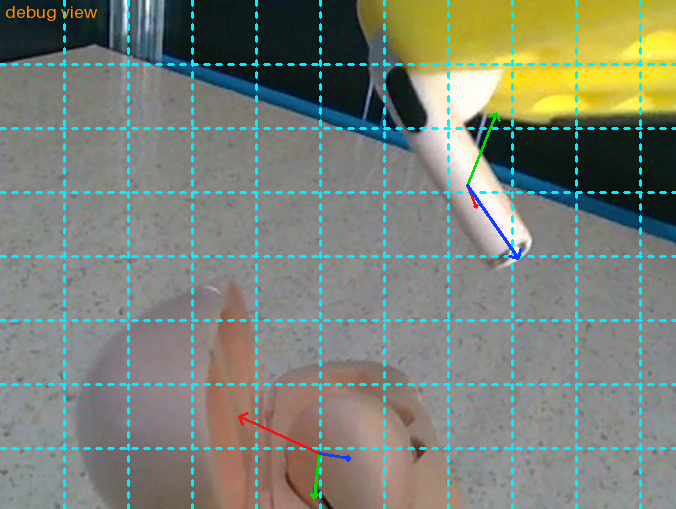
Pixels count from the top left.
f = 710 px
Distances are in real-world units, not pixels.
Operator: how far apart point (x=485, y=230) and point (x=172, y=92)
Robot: 23.3 in
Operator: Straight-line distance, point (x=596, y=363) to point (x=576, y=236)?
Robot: 6.5 in
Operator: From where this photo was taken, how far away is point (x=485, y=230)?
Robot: 2.8 in
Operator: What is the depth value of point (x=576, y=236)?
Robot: 20.3 in
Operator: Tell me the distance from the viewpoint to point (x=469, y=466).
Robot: 11.4 in
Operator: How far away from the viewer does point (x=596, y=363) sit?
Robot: 14.7 in
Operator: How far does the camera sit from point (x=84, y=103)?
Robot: 22.4 in
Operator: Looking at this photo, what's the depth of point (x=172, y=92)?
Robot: 24.7 in
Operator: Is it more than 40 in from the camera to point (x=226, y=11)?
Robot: No
